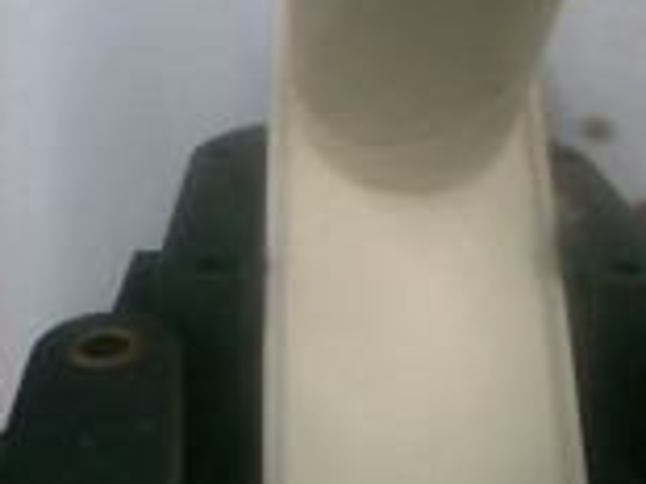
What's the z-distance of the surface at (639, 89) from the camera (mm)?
Somewhere near 189 mm.
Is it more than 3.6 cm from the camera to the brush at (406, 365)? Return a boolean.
True
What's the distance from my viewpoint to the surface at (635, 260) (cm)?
Its depth is about 8.4 cm.
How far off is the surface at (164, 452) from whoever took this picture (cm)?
Around 6.2 cm.
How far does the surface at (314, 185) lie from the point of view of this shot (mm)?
The camera is 92 mm from the surface at (314, 185).
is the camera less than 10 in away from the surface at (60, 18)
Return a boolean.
True
